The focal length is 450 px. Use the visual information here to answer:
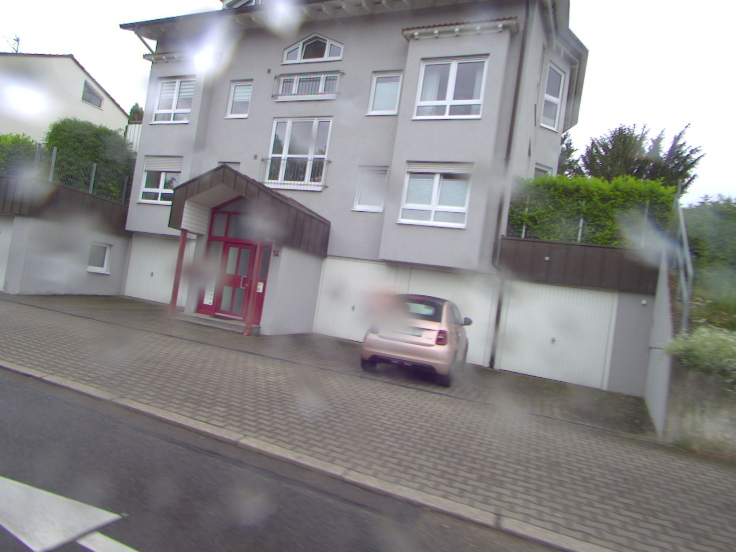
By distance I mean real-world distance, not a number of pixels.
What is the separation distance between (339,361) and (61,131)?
13647 millimetres

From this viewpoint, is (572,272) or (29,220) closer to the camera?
(572,272)

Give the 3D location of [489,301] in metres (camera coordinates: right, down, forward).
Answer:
(3.15, 0.66, 12.06)

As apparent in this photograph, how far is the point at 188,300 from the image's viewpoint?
51.0 feet

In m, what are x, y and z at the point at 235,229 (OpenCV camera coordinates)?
(-3.95, -1.33, 13.27)

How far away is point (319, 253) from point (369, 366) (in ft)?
19.1

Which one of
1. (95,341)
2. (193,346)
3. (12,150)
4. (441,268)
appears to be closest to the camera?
(95,341)

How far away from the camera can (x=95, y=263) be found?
16.8 m

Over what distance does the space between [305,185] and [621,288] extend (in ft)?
29.7

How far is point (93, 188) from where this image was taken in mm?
15467

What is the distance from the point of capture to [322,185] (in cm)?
1411

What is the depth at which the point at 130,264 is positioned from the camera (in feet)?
54.4

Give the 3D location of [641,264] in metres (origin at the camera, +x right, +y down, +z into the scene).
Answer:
(6.23, -0.24, 10.81)

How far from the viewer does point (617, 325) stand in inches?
431

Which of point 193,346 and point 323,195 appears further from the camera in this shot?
point 323,195

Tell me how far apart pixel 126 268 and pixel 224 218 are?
6.13 meters

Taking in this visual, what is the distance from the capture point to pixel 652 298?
35.4ft

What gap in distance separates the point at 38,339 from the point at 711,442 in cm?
991

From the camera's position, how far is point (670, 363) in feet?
21.4

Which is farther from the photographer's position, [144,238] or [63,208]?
[144,238]

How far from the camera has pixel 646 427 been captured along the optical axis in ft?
23.1

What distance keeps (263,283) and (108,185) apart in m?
8.48

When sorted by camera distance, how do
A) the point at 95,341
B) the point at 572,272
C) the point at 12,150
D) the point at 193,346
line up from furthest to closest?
1. the point at 12,150
2. the point at 572,272
3. the point at 193,346
4. the point at 95,341
